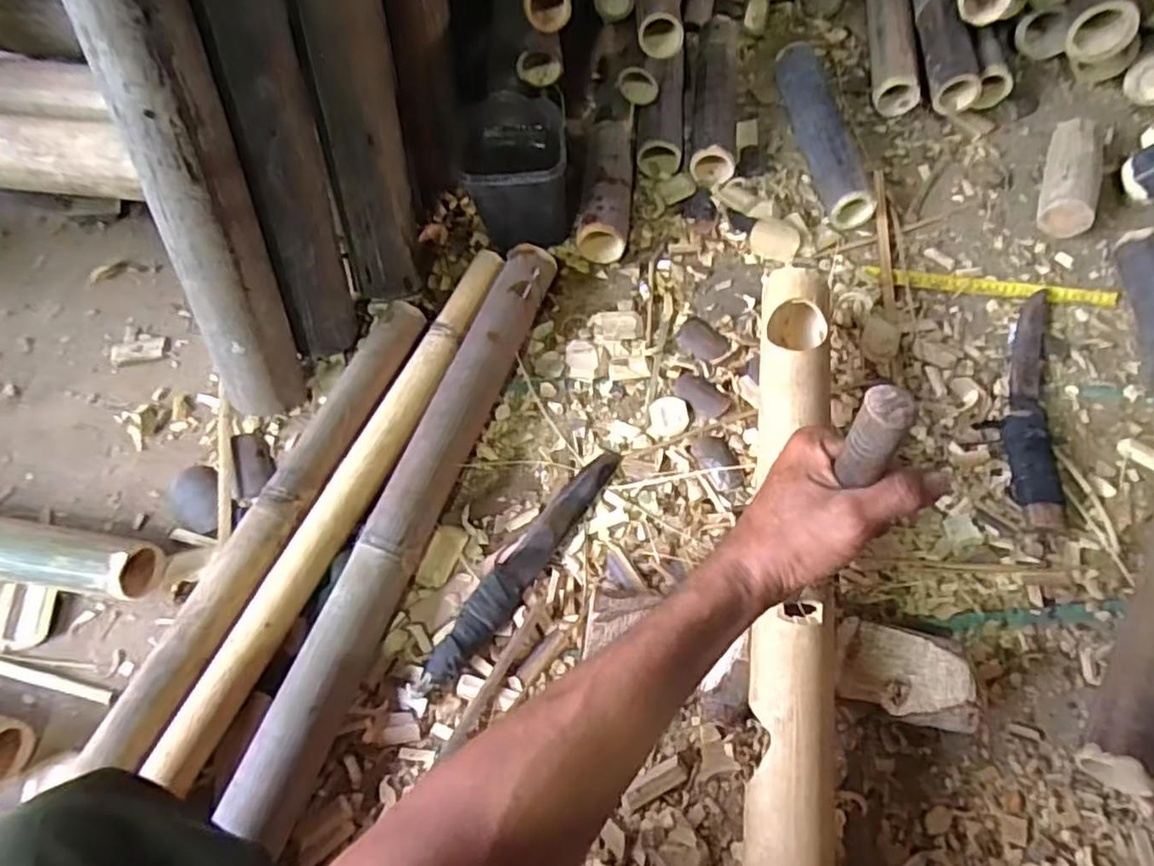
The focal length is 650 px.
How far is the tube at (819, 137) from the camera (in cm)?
82.2
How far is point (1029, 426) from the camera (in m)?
0.673
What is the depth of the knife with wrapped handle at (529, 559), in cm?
60.9
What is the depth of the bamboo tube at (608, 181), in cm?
77.0
